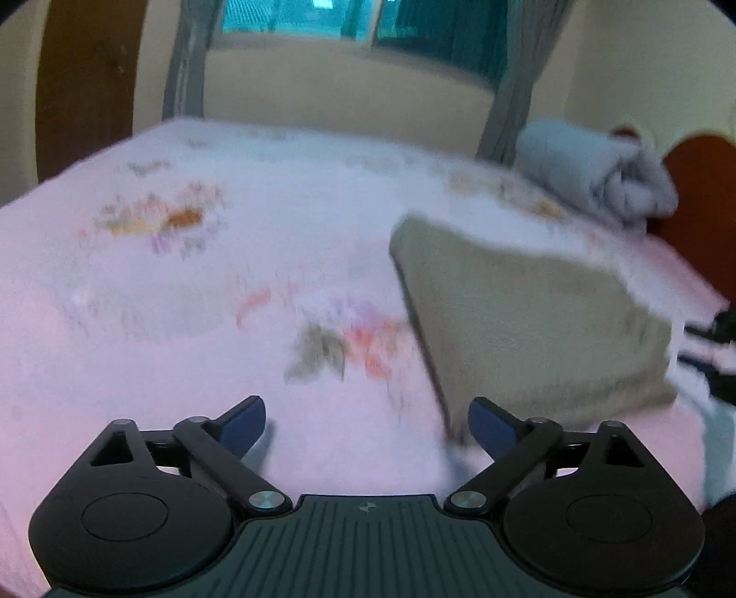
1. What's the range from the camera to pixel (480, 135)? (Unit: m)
1.666
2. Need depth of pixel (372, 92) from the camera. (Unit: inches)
57.9
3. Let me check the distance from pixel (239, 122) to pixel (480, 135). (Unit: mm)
1301
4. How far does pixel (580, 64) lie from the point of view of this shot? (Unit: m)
1.346
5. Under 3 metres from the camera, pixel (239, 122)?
Yes.
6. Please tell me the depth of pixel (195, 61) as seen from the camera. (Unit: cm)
113.4
